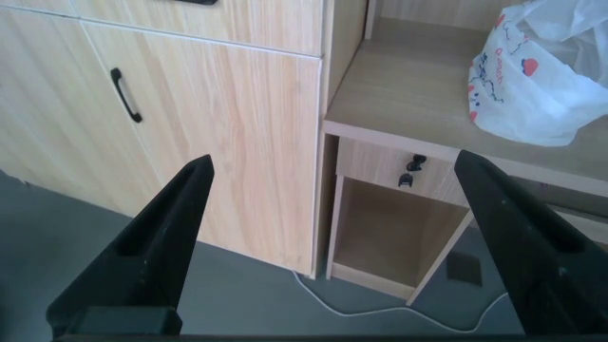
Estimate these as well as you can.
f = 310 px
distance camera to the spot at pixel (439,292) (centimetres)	103
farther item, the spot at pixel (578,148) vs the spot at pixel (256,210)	spot at pixel (256,210)
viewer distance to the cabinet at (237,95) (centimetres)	54
